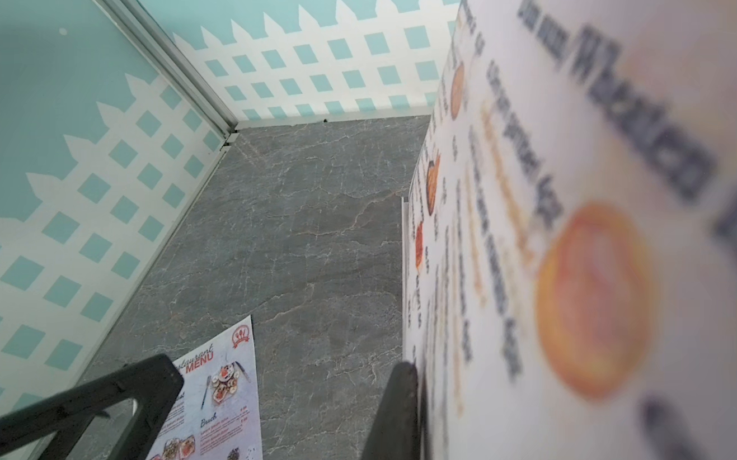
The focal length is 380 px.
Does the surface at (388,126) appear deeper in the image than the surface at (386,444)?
Yes
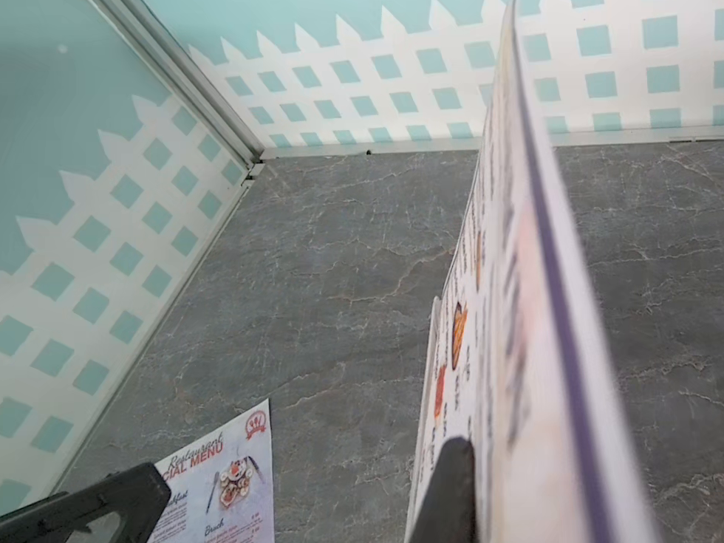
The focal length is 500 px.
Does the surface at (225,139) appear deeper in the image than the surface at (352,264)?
Yes
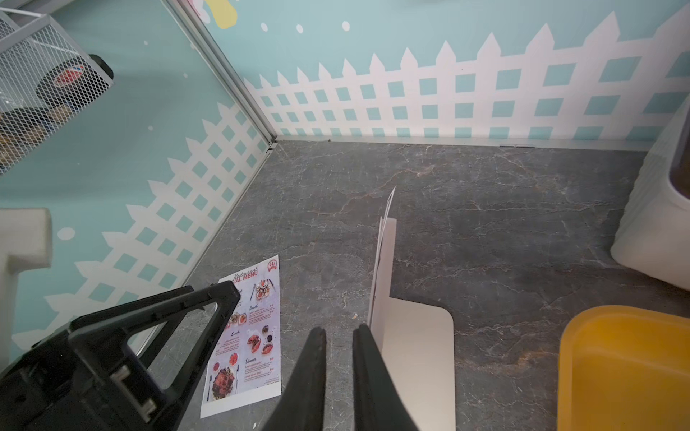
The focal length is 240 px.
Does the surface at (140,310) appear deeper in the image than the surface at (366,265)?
No
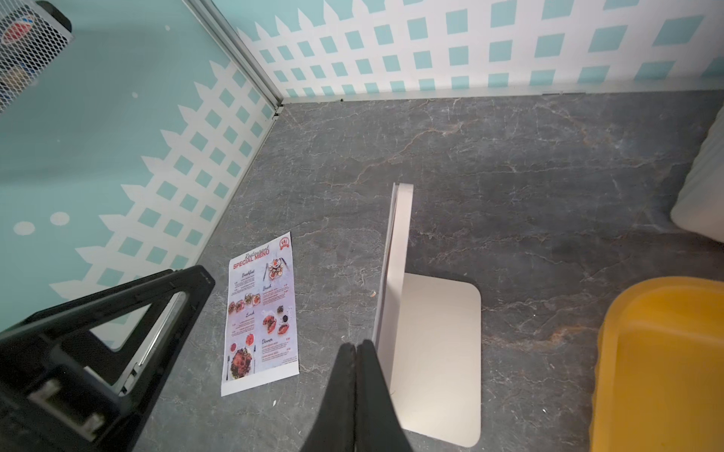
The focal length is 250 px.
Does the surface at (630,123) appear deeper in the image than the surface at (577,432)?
Yes
